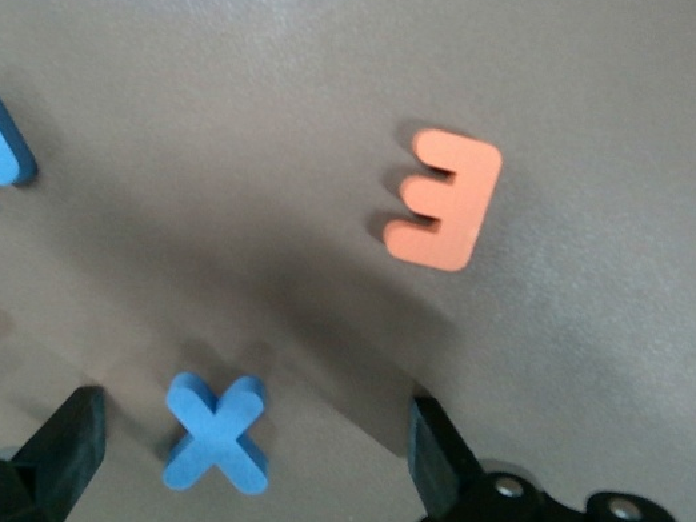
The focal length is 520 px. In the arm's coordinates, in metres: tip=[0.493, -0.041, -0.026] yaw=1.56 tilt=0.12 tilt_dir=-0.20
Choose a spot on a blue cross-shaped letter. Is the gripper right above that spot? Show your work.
Blue cross-shaped letter: at (215, 422)
Going straight down, the gripper lands at: (257, 416)
Gap right in the picture ≈ -0.008 m
Gap up in the picture ≈ 0.014 m
Picture right, in the arm's axes = (cos(yaw), sin(yaw)) = (cos(1.56), sin(1.56)) = (0.011, 1.000)
Picture up, in the arm's axes = (-sin(yaw), cos(yaw)) = (-1.000, 0.011)
Move = gap right × picture right + gap up × picture up = -0.008 × (0.011, 1.000) + 0.014 × (-1.000, 0.011) = (-0.014, -0.008) m
Target = tip + move = (0.493, -0.041) + (-0.014, -0.008) = (0.479, -0.049) m
Distance to move = √((-0.014)² + (-0.008)²) = 0.016 m
Lined up (within 0.02 m)? 0.016 < 0.02, so yes
